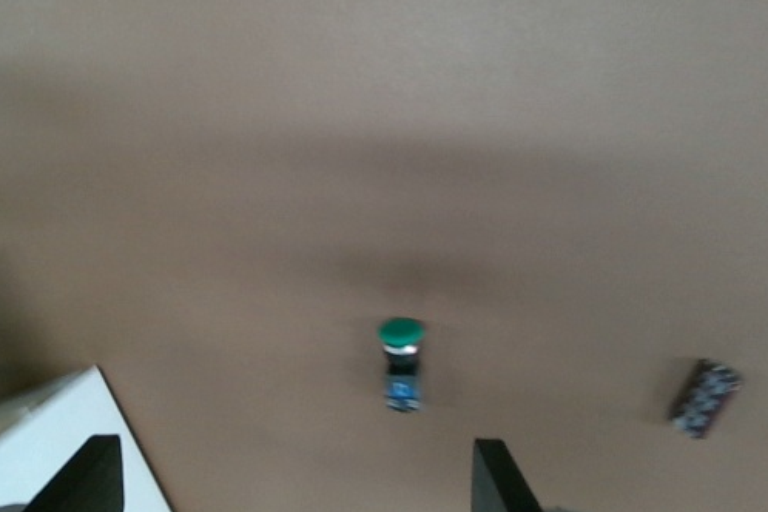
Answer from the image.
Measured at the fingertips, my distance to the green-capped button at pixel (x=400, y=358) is 36.2cm.
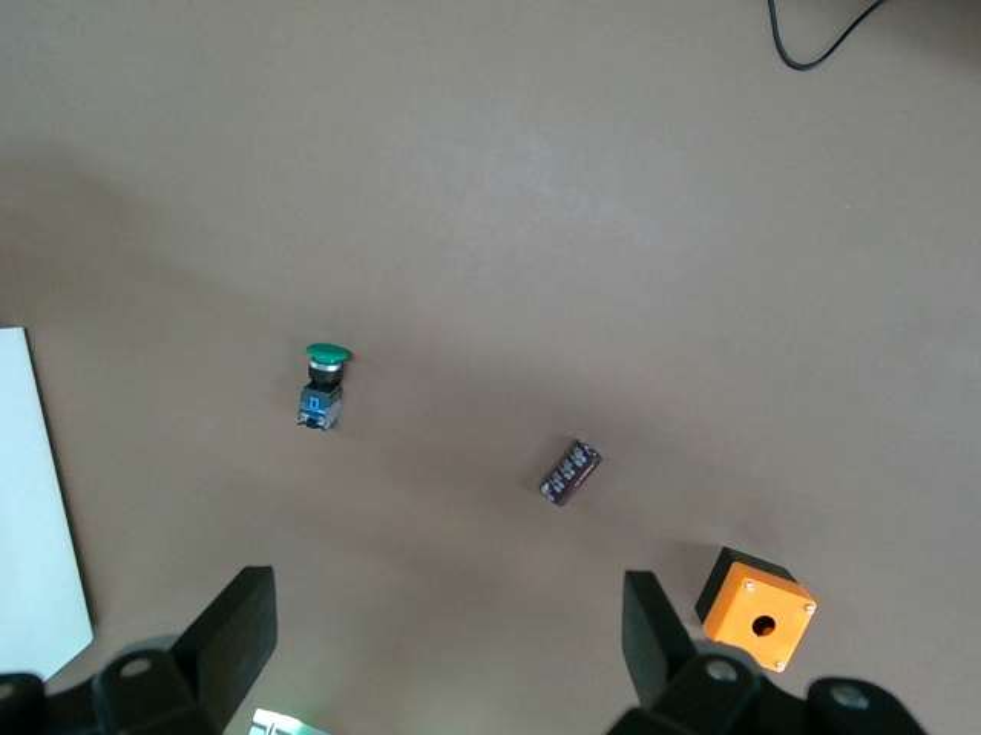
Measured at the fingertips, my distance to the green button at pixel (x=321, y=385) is 43.2cm.
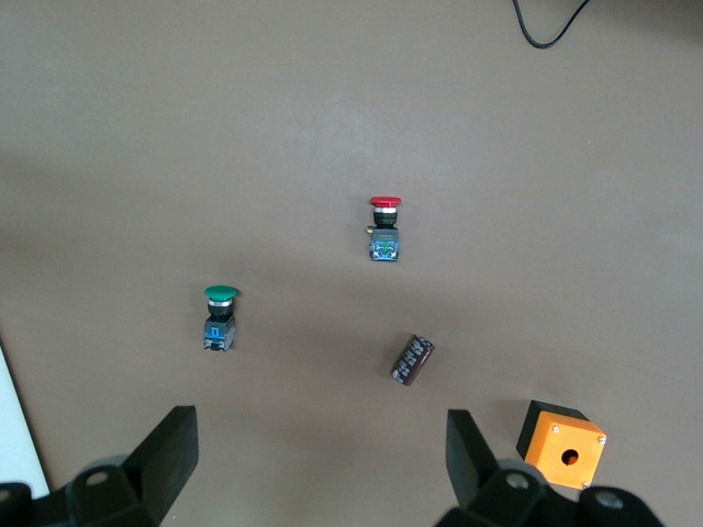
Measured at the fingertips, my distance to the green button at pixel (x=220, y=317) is 40.5cm.
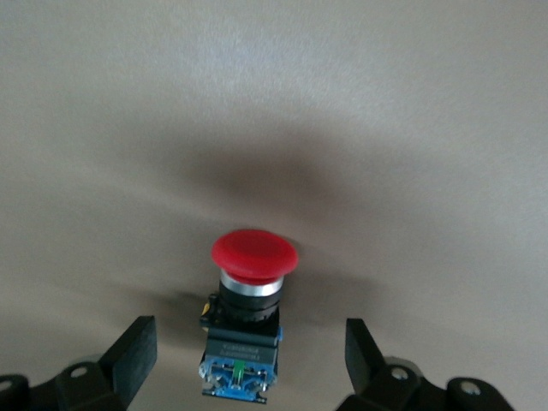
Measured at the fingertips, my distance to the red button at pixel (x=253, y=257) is 4.3cm.
